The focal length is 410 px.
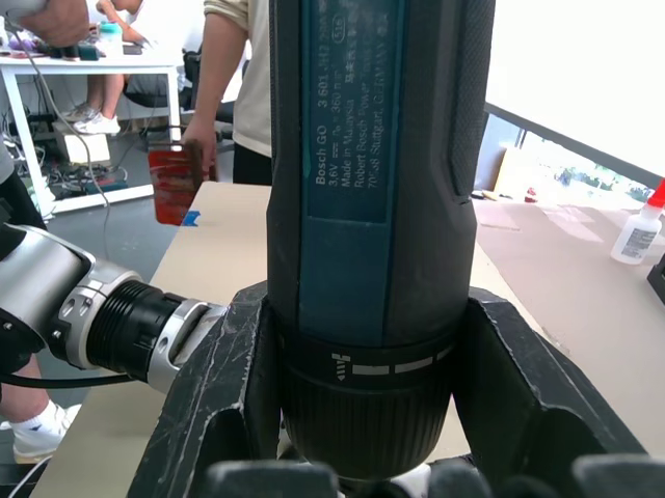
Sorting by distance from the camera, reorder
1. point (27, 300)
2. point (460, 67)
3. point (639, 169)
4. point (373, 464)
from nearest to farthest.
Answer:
point (460, 67) → point (373, 464) → point (27, 300) → point (639, 169)

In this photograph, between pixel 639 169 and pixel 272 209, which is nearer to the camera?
pixel 272 209

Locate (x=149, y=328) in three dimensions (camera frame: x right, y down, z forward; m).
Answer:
(-0.108, 0.049, 0.240)

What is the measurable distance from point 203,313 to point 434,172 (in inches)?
8.70

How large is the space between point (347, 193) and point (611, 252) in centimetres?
63.5

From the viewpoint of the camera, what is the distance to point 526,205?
2.272 feet

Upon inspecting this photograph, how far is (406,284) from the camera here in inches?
2.61

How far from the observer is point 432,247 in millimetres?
66

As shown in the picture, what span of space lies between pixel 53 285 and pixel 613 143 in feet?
3.574

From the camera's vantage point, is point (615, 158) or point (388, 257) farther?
point (615, 158)

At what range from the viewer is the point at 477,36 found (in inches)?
2.40

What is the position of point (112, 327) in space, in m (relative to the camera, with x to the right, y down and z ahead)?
(-0.131, 0.049, 0.241)

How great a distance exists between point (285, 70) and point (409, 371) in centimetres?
5.4

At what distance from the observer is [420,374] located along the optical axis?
0.242ft

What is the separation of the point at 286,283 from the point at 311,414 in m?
0.027

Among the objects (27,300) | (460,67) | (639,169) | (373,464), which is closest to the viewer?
(460,67)

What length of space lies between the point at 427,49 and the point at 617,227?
74.4 centimetres

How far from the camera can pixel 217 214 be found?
54.8cm

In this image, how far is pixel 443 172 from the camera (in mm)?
63

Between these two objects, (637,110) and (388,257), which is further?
(637,110)

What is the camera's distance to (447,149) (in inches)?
2.48

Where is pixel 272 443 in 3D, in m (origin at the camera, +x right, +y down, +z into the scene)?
(-0.010, 0.034, 0.070)

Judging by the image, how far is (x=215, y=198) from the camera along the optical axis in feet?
1.983
